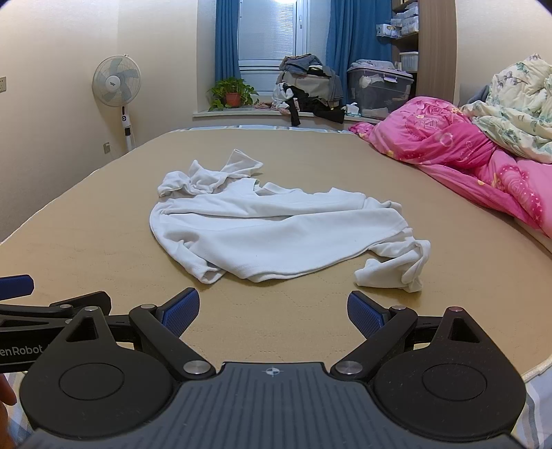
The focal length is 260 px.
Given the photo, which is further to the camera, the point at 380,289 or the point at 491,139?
the point at 491,139

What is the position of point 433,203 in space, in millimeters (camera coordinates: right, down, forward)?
(495, -87, 715)

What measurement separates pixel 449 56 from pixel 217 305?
268.6 cm

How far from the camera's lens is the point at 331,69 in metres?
2.172

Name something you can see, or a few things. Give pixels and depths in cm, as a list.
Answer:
- pink blanket (466, 149): 83.0 cm

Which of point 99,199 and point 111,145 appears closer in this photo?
point 99,199

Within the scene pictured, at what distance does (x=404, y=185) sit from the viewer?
83.4 cm

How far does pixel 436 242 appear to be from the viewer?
1.698ft

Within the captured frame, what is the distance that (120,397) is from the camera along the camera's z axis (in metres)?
0.040

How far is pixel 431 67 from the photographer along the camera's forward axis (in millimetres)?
1702

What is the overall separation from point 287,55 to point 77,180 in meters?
2.497

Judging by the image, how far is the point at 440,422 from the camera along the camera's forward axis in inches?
1.33

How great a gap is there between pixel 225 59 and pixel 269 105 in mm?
829

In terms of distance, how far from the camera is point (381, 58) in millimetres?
2292

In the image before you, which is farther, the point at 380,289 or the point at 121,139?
the point at 121,139

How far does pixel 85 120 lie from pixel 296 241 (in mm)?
2258

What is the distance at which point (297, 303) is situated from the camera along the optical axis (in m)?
0.361

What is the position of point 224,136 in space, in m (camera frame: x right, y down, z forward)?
(-0.296, -0.525, 1.368)
